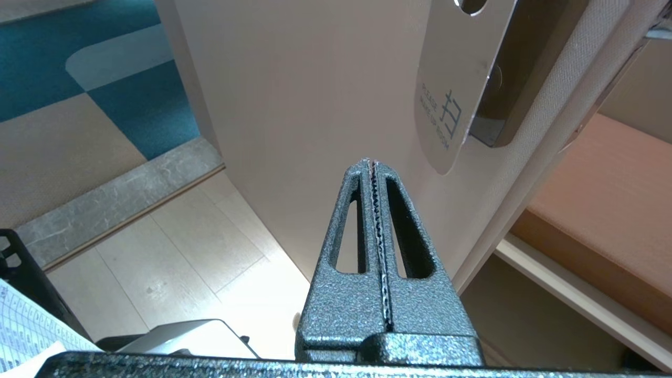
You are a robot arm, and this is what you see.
Question: How far back from the lens is point [157, 95], in cm? Just the number.
Answer: 171.8

Question: What's the distance from my viewpoint to point [109, 244], in cm? Just the number.
Answer: 116.8

Question: is the camera less than 20 cm away from point [394, 69]
Reply YES or NO.
Answer: NO

Question: Is point [441, 123] in excess of 10 cm from the lens? Reply YES or NO.
Answer: YES

